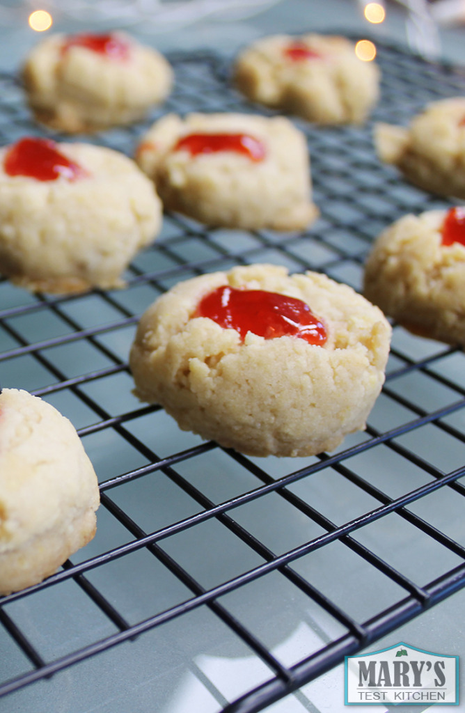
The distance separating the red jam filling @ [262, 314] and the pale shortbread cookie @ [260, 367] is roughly 1.2 cm.
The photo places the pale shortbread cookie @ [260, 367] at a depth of 20.1 cm.
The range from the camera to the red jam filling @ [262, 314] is 20.7 cm.
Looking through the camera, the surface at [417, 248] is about 24.2 cm away.
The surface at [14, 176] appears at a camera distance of 25.6 cm.
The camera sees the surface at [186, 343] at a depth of 20.8 cm.
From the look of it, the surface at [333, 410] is 20.3 cm from the camera.
